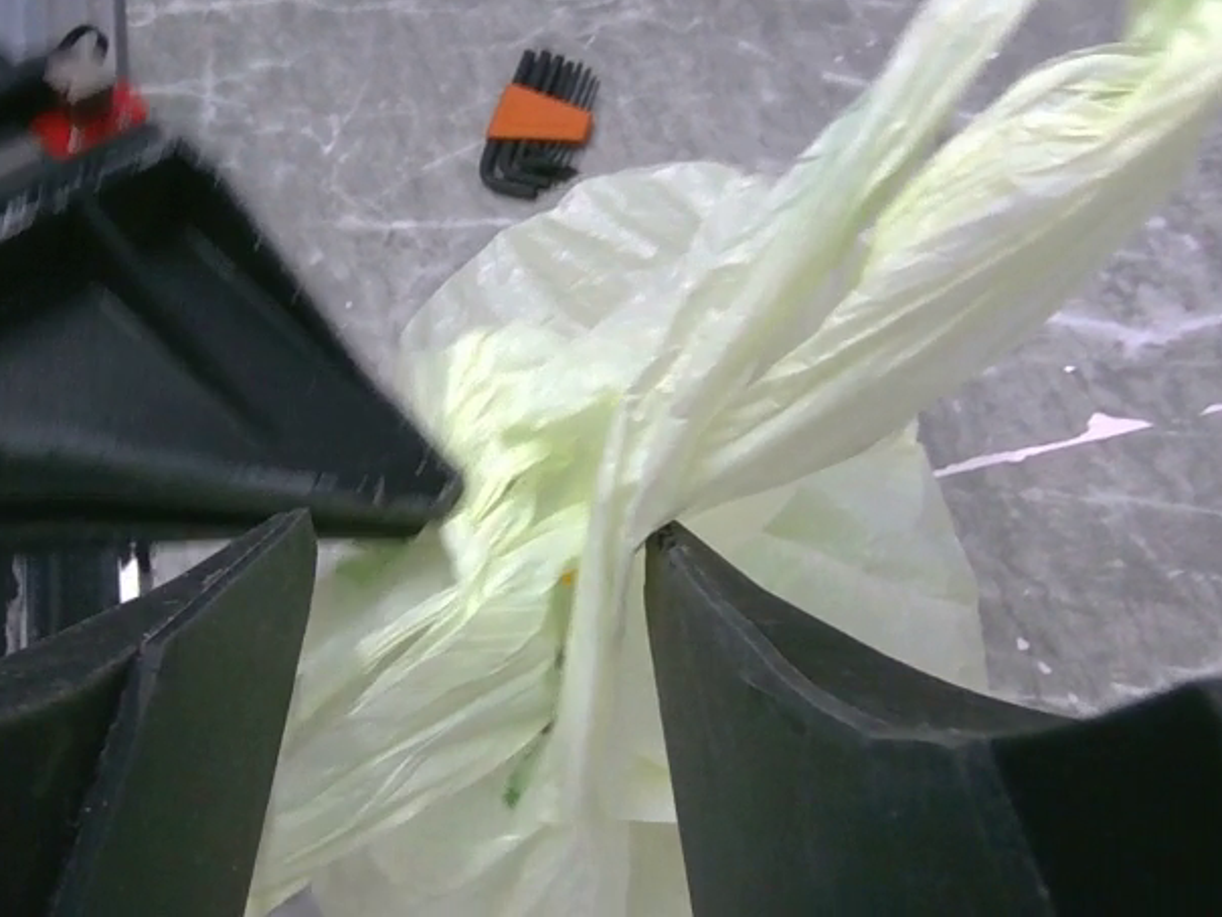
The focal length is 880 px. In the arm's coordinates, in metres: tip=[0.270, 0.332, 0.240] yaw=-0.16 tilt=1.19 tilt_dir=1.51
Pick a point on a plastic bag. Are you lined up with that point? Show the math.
Plastic bag: at (808, 278)
Where the gripper would land if it went straight down: (503, 556)
Offset right in the image: about 0.057 m
Offset up in the image: about 0.040 m
Image right, in the arm's axes = (cos(yaw), sin(yaw)) = (cos(-0.16), sin(-0.16)) = (0.987, -0.159)
Image up, in the arm's axes = (-sin(yaw), cos(yaw)) = (0.159, 0.987)
Move = offset right * image right + offset up * image up = 0.057 * (0.987, -0.159) + 0.040 * (0.159, 0.987) = (0.063, 0.030) m
Goal = tip + move = (0.270, 0.332) + (0.063, 0.030) = (0.333, 0.362) m
Distance to move = sqrt(0.063^2 + 0.030^2) = 0.070 m
Lined up (within 0.02 m)? 0.070 >= 0.02, so no
